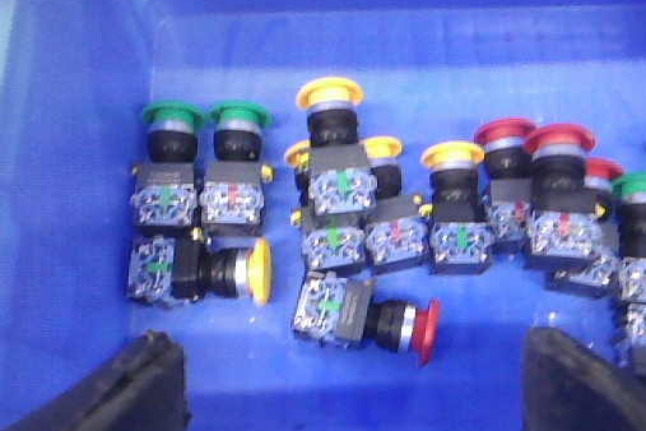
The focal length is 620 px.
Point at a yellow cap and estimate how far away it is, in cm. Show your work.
Position in the image: (334, 87)
Endpoints: (298, 94), (361, 88)
Apparent size = sqrt((361 - 298)^2 + (94 - 88)^2) = 63 px
Physical size ≈ 3.6 cm
Depth = focal length * physical size / apparent size = 620 * 3.6 / 63 = 35.4 cm
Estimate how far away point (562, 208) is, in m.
0.335
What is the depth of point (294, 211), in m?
0.360
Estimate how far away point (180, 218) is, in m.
0.352
